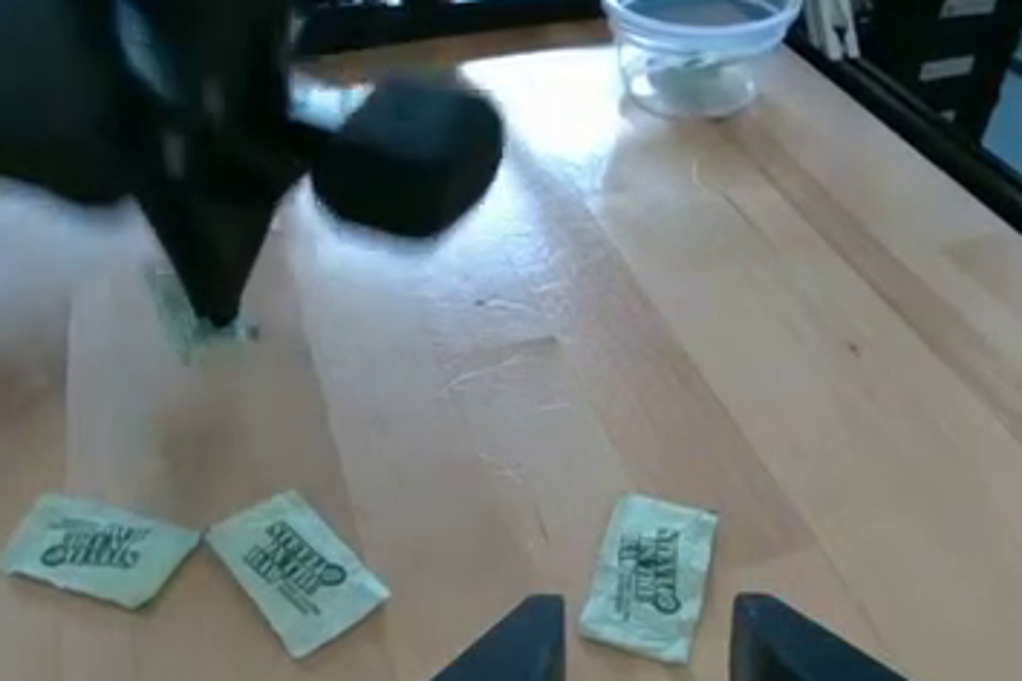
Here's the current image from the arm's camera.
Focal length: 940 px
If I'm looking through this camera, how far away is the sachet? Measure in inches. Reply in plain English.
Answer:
It's 11.6 inches away.
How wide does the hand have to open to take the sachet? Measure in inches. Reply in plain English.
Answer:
Something like 1.4 inches.
